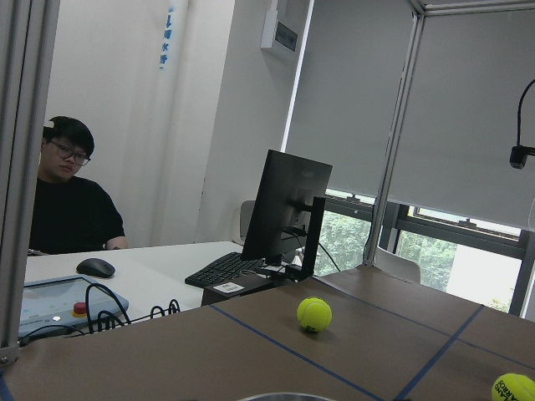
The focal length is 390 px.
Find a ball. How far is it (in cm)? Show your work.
Location: (314, 313)
Edges: (297, 314), (331, 314)
Size in pixels = 331 - 297 = 34 px
Physical size ~ 6.8 cm
Distance from the camera = focal length * physical size / size in pixels = 390 * 6.8 / 34 = 78.0 cm
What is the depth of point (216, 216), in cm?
251.1
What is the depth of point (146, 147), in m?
2.57
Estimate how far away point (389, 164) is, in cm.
138.1
